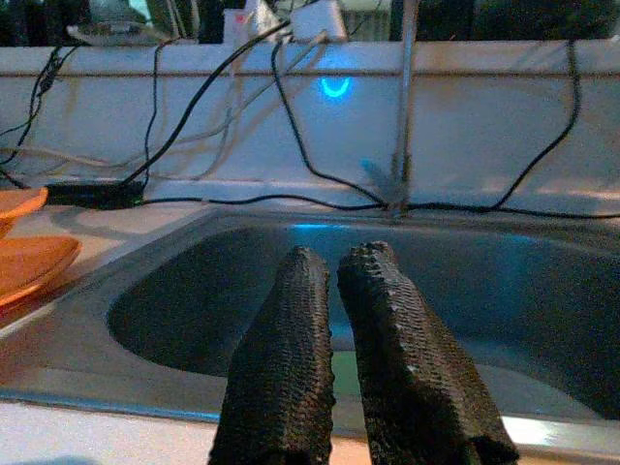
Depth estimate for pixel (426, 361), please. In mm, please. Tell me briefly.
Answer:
Measured from the camera, pixel (426, 361) is 62 mm away.
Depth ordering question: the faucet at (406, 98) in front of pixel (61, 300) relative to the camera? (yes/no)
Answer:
no
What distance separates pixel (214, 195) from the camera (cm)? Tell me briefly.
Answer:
Pixel (214, 195) is at a depth of 62.2 cm.
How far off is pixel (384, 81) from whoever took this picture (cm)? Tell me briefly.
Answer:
Seen from the camera, pixel (384, 81) lies at a depth of 53.1 cm.
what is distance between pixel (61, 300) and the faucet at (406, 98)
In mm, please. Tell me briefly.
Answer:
Measured in 3D, the distance from pixel (61, 300) to the faucet at (406, 98) is 442 mm.
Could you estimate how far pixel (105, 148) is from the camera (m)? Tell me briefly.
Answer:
Relative to the camera, pixel (105, 148) sits at a depth of 0.633 m.
